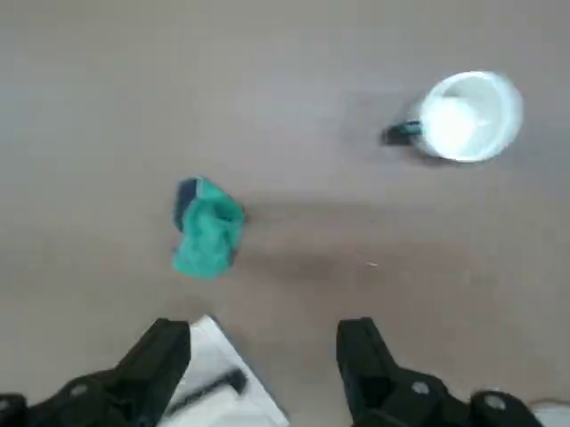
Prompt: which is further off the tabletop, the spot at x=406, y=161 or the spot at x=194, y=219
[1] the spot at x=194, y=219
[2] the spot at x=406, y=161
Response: 1

